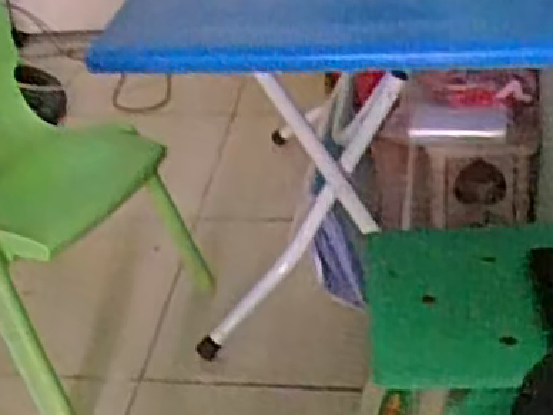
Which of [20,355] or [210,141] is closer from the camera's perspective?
[20,355]

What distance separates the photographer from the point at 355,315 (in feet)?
4.491

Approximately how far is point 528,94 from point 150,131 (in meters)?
0.903

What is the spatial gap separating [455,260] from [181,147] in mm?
1170

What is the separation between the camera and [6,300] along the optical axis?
1.139 meters

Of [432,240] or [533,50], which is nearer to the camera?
[533,50]

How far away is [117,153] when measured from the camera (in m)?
1.341

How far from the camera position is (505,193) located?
58.37 inches

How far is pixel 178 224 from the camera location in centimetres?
141.1

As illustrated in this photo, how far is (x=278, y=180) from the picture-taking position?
2025 millimetres

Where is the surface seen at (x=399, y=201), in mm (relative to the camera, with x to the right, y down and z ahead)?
(190, -9, 1488)

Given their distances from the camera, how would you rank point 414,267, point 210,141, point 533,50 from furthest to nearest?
point 210,141 > point 414,267 > point 533,50

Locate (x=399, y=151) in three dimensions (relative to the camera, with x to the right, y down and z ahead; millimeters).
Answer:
(182, -82, 1430)

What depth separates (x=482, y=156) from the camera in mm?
1423

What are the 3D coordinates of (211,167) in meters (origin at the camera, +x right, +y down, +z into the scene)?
(-0.141, -0.087, 2.055)

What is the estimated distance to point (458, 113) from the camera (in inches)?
57.67

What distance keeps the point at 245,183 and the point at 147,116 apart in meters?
0.257

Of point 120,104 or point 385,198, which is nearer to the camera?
point 385,198

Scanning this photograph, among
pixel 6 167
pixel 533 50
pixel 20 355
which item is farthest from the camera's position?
pixel 6 167

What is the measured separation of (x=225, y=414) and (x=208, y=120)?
0.881 metres

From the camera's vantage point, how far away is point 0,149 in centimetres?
135.7

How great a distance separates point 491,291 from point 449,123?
52.9 cm

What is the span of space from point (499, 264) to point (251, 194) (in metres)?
1.132
